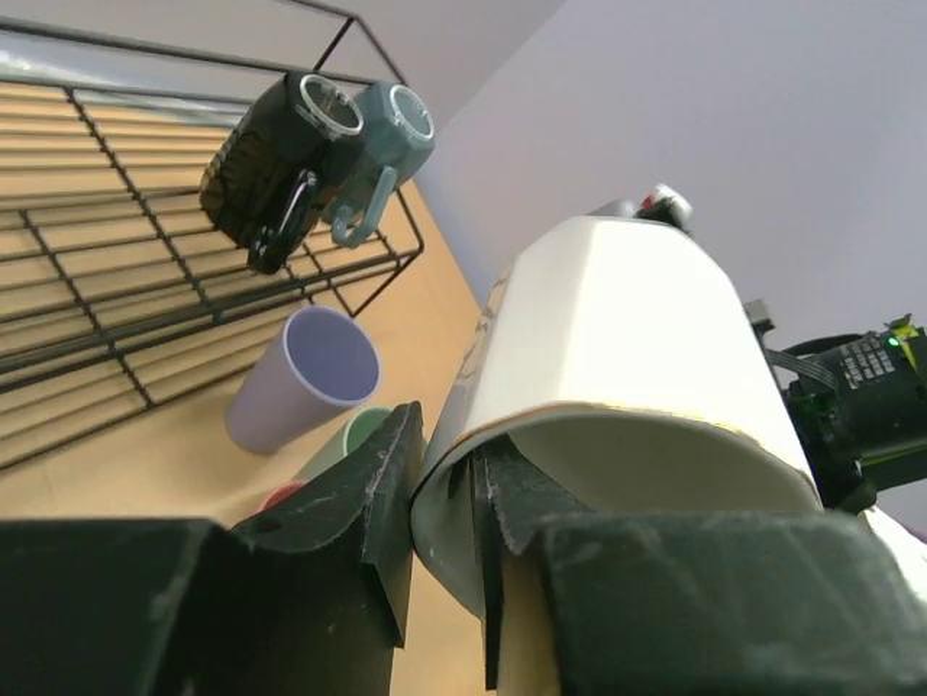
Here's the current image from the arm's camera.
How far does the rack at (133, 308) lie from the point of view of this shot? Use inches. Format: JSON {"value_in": 19}
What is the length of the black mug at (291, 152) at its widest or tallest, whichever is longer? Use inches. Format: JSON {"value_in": 5}
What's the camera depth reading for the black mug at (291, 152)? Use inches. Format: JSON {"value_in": 14}
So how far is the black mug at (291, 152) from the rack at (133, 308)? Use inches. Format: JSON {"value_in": 9}
